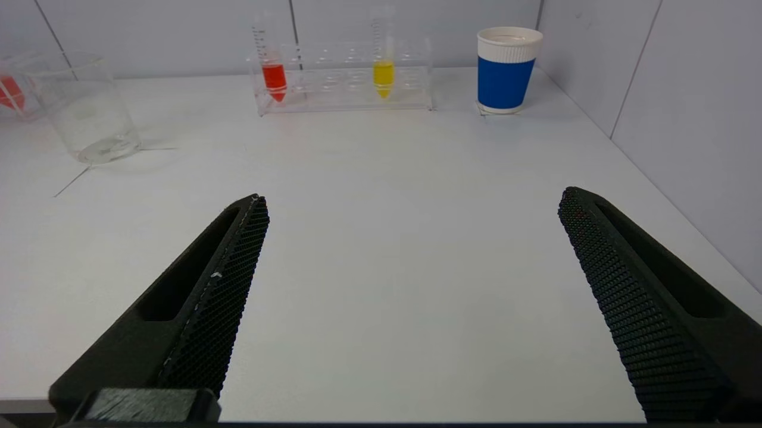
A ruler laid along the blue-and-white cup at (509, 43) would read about 108mm.
